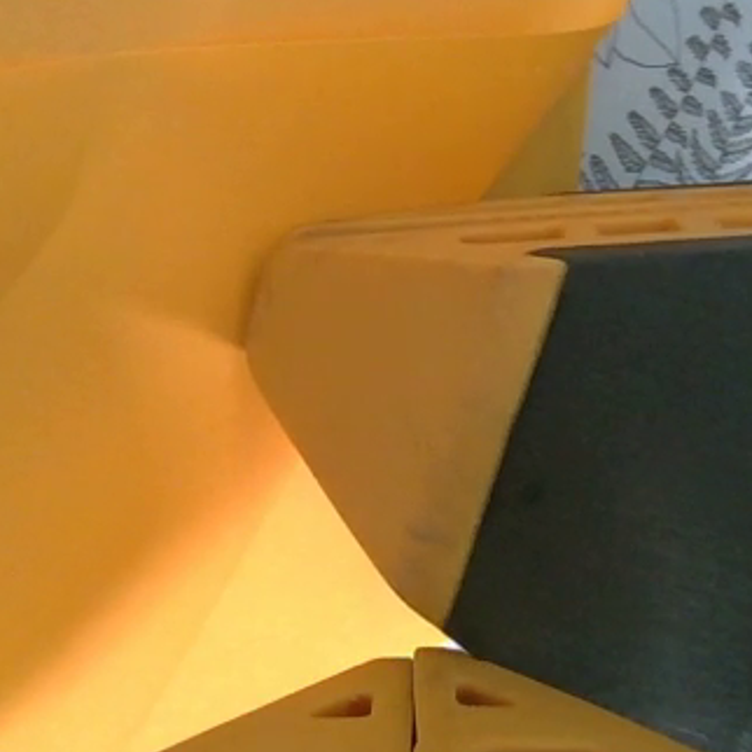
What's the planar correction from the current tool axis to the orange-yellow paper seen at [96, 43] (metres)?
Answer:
0.029 metres left, 0.062 metres up
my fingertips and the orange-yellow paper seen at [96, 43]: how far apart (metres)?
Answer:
about 0.070 metres
